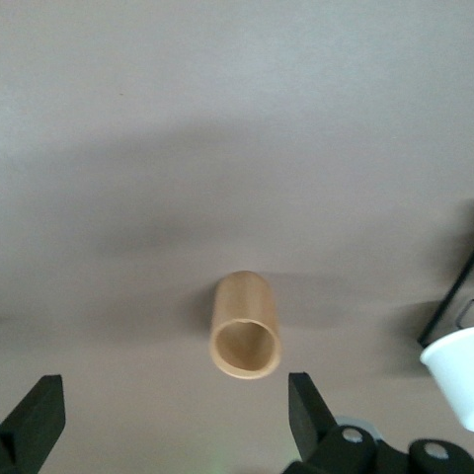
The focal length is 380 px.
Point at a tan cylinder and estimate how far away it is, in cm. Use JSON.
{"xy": [245, 348], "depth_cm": 49.2}
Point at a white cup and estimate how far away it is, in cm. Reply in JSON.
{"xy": [471, 362], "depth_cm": 41.3}
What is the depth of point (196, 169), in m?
0.489
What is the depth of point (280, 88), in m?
0.446
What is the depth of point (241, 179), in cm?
48.8
